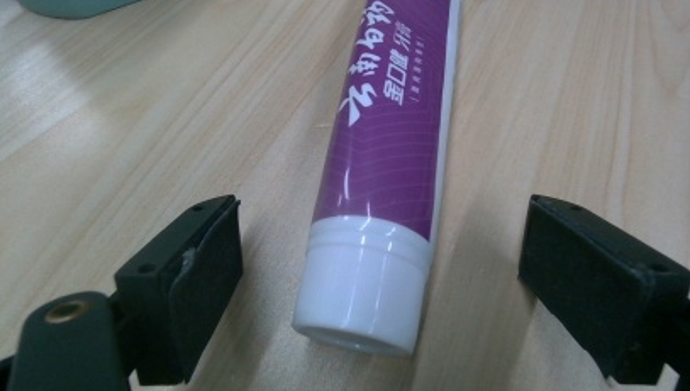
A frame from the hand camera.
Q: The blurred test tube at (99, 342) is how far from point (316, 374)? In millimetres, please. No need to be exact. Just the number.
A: Blurred test tube not visible.
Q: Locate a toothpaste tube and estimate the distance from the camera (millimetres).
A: (385, 134), 91 mm
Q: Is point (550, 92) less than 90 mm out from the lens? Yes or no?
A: No.
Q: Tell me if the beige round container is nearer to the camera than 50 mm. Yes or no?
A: Not in frame.
